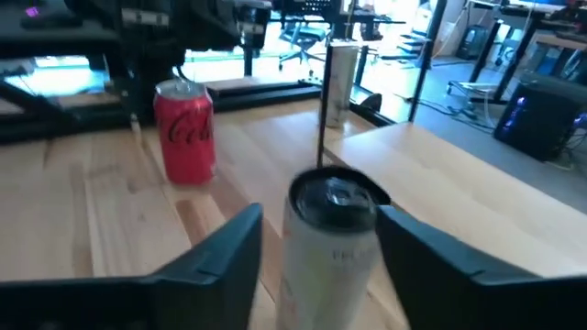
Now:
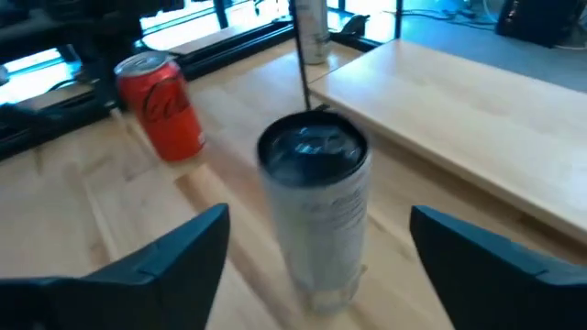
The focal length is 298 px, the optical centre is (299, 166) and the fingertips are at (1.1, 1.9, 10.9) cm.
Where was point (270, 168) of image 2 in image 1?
[298, 210]
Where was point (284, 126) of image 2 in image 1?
[315, 175]
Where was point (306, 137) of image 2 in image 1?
[334, 188]
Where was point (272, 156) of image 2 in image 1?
[300, 199]
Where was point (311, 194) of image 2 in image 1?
[335, 241]
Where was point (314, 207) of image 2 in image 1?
[336, 254]
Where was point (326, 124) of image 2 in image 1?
[351, 181]
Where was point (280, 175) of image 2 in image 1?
[308, 218]
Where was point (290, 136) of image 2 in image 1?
[320, 184]
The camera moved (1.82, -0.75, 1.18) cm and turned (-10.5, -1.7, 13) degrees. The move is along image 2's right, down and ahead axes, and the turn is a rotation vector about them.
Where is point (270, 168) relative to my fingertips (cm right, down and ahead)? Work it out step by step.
In image 1: (298, 210)
Lens distortion: small
Without the rotation = (298, 210) rotated by (10.5, 1.7, -13) degrees = (310, 154)
Parallax in x = 310 - 270 = 40 px
Pixels from centre = 310 - 299 = 11 px
Depth = (focal length · move right - pixels from centre · move ahead) / parallax = (298 · 1.82 - 11 · 1.18) / 40 = (542.36 - 12.98) / 40 = 529.38 / 40 = 13.2 cm
Right of the camera = (x - centre x) · depth / focal length = (270 - 299) · 13.2 / 298 = -1.3 cm
Down from the camera = (y - centre y) · depth / focal length = (168 - 166) · 13.2 / 298 = 0.1 cm
Offset = (right, down, depth) - fingertips = (-1.3, 0.1, 13.2) - (1.1, 1.9, 10.9) = (-2.4, -1.8, 2.3) cm
Between the fingers? no
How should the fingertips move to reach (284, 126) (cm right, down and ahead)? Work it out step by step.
In image 1: (315, 175)
Lens distortion: small
Without the rotation = (315, 175) rotated by (10.5, 1.7, -13) degrees = (319, 116)
Parallax in x = 319 - 284 = 35 px
Pixels from centre = 319 - 299 = 20 px
Depth = (focal length · move right - pixels from centre · move ahead) / parallax = (298 · 1.82 - 20 · 1.18) / 35 = (542.36 - 23.6) / 35 = 518.76 / 35 = 14.8 cm
Right of the camera = (x - centre x) · depth / focal length = (284 - 299) · 14.8 / 298 = -0.7 cm
Down from the camera = (y - centre y) · depth / focal length = (126 - 166) · 14.8 / 298 = -2.0 cm
Offset = (right, down, depth) - fingertips = (-0.7, -2.0, 14.8) - (1.1, 1.9, 10.9) = (-1.8, -3.9, 3.9) cm
Between the fingers? no
